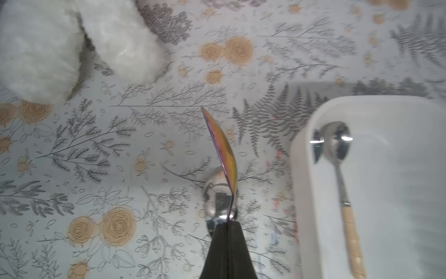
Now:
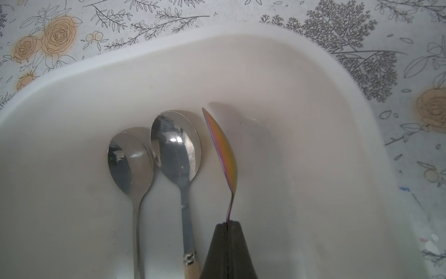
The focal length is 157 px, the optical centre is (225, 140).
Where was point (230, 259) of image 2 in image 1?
on the gripper
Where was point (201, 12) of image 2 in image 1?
[337, 62]
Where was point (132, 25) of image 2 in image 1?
[293, 58]
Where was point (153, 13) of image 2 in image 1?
[306, 54]
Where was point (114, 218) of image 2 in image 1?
[291, 175]
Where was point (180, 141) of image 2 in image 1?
[347, 135]
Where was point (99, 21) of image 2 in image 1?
[269, 49]
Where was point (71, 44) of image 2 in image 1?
[249, 58]
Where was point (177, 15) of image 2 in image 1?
[322, 59]
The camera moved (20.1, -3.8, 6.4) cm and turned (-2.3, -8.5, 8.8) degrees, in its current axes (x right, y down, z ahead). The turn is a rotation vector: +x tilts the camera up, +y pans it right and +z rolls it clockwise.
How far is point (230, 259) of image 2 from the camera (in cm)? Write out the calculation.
In image 1: it moves with the camera, so can't triangulate
Depth: about 6.5 cm
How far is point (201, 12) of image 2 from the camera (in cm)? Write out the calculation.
In image 1: (337, 62)
Lens distortion: small, but non-square pixels can throw off triangulation
Depth: about 14.0 cm
